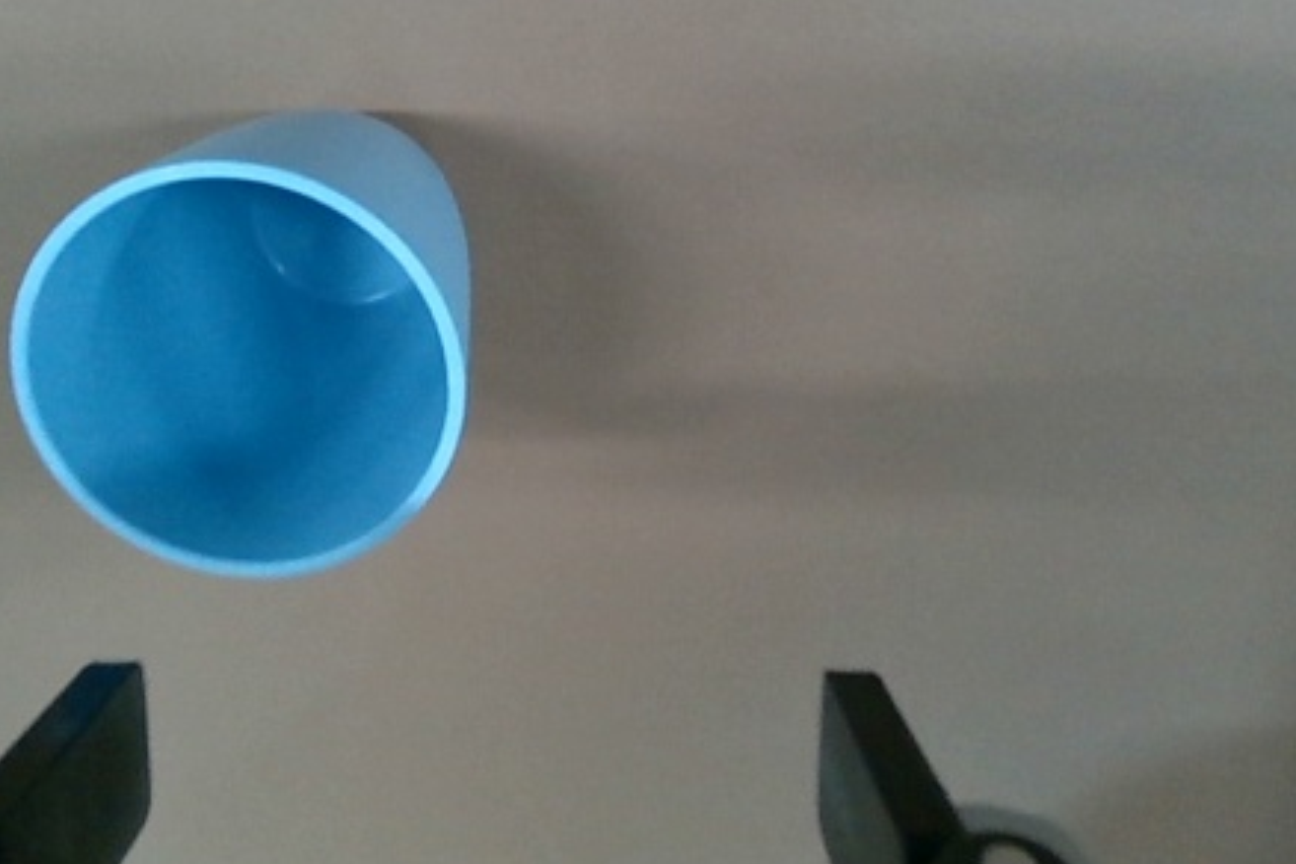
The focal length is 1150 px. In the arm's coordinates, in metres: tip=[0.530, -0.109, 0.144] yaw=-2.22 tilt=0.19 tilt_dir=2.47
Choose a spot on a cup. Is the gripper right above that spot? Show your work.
Cup: at (244, 321)
Where the gripper would land: (525, 333)
Gap right in the picture ~ -0.066 m
Gap up in the picture ~ 0.015 m
Picture right, in the arm's axes = (cos(yaw), sin(yaw)) = (cos(-2.22), sin(-2.22)) = (-0.605, -0.797)
Picture up, in the arm's axes = (-sin(yaw), cos(yaw)) = (0.797, -0.605)
Move = gap right * picture right + gap up * picture up = -0.066 * (-0.605, -0.797) + 0.015 * (0.797, -0.605) = (0.052, 0.044) m
Target = tip + move = (0.530, -0.109) + (0.052, 0.044) = (0.582, -0.065) m
Distance to move = sqrt(0.052**2 + 0.044**2) = 0.068 m
Lined up (within 0.02 m)? 0.068 >= 0.02, so no
